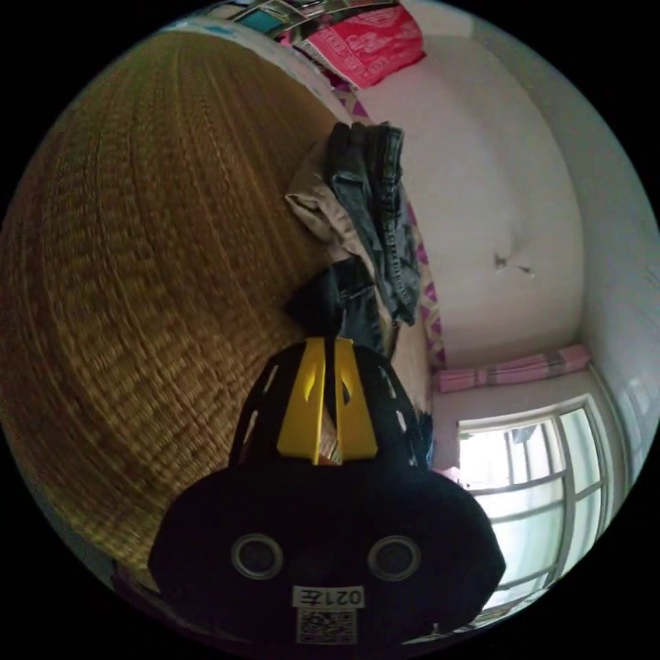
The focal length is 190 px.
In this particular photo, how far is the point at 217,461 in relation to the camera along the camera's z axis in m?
0.107

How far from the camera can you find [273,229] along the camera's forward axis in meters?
0.196

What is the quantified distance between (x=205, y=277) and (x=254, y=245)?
6.8 centimetres

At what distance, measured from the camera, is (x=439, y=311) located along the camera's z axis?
2.054m

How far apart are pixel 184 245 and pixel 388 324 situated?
48.5cm

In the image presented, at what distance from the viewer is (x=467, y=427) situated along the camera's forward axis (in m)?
1.808

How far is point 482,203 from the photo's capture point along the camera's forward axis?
124.9 cm

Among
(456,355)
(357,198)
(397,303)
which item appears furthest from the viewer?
(456,355)

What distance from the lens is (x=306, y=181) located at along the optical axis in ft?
0.672

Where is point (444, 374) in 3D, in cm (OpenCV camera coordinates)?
(134.2, 46.0, 212.2)

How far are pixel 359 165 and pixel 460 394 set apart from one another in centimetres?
255.8

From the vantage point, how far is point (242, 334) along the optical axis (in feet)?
0.491

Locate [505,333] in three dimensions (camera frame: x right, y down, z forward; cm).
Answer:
(217.0, -3.2, 189.6)

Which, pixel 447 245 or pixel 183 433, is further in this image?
pixel 447 245

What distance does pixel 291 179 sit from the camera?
0.234 meters

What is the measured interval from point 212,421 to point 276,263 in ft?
0.528

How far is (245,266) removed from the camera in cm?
16.0

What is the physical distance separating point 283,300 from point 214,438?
144 mm

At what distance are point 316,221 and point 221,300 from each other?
17.4 cm

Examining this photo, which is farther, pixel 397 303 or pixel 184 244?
pixel 397 303

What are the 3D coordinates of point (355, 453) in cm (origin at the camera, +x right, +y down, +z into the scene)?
(0.8, 4.1, 6.1)

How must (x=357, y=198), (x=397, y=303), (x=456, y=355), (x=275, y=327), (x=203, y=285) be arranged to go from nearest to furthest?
(x=203, y=285) → (x=275, y=327) → (x=357, y=198) → (x=397, y=303) → (x=456, y=355)

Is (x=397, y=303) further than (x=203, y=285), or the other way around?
(x=397, y=303)
